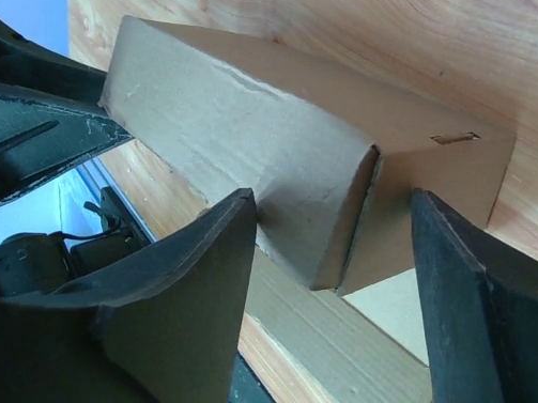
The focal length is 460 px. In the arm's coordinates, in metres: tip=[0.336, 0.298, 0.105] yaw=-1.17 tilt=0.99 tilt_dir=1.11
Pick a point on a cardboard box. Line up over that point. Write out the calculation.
Cardboard box: at (257, 114)
Going straight down, the gripper lands at: (315, 199)
Gap right in the image ≈ -0.024 m
Gap up in the image ≈ 0.025 m
Image right, in the arm's axes = (cos(yaw), sin(yaw)) = (cos(-1.17), sin(-1.17)) = (0.390, -0.921)
Image up, in the arm's axes = (-sin(yaw), cos(yaw)) = (0.921, 0.390)
Move = gap right * image right + gap up * image up = -0.024 * (0.390, -0.921) + 0.025 * (0.921, 0.390) = (0.014, 0.032) m
Goal = tip + move = (0.336, 0.298) + (0.014, 0.032) = (0.350, 0.330) m
Length of the move = sqrt(0.014^2 + 0.032^2) = 0.035 m
Lined up already (within 0.02 m)? 0.035 >= 0.02, so no
